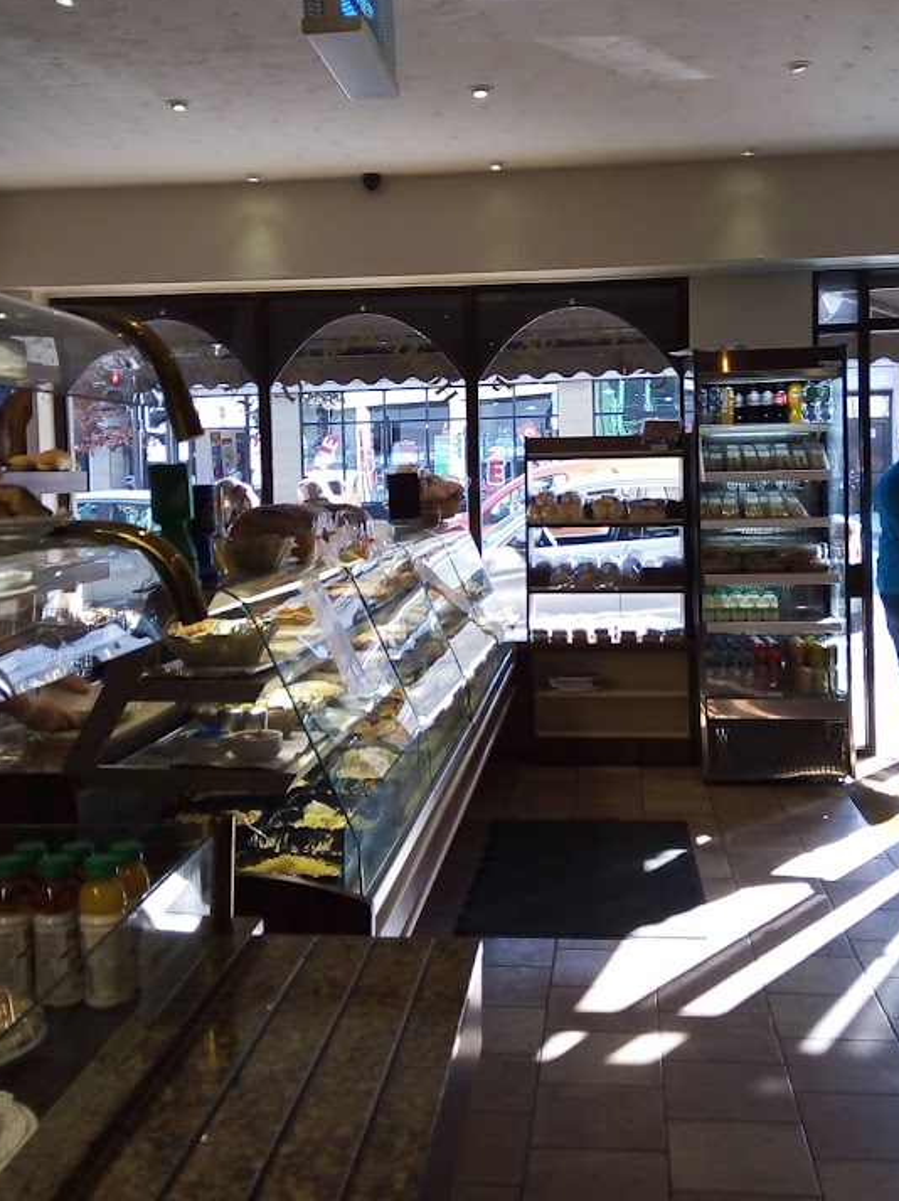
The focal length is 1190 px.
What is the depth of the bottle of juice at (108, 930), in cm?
189.5
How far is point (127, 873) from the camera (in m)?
2.072
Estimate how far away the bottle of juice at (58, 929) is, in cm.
197.9
